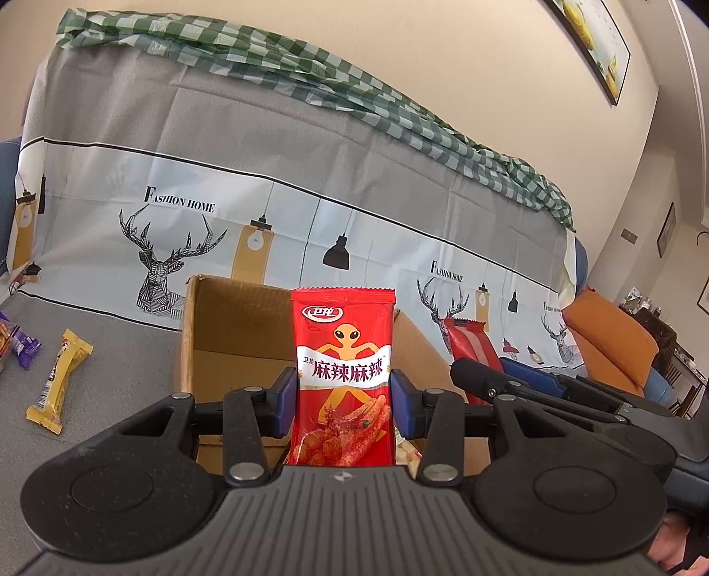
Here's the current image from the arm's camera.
So how far is point [280, 129] from the open cardboard box seen at [231, 328]?
Options: 37 centimetres | 80 centimetres
37 centimetres
How far does the camera sit from the open cardboard box seen at [231, 328]?
Options: 73 centimetres | 36 centimetres | 18 centimetres
36 centimetres
Can you measure the grey worktop seen at [111, 345] to point [144, 430]?
Options: 58 centimetres | 34 centimetres
34 centimetres
